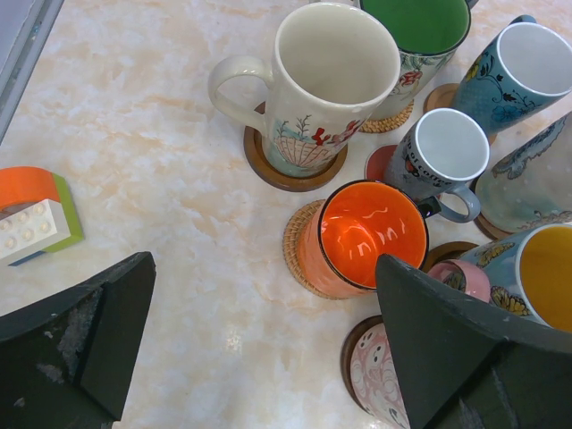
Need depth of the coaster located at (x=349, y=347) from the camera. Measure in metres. Roughly 0.354 m.
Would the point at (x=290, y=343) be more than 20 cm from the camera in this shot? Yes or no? yes
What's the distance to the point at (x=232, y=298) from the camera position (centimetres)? 35.2 cm, roughly.
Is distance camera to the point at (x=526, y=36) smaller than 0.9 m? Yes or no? yes
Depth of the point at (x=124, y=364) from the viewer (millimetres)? About 115 mm.
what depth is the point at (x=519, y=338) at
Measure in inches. The camera is 2.9 in from the point at (x=519, y=338).
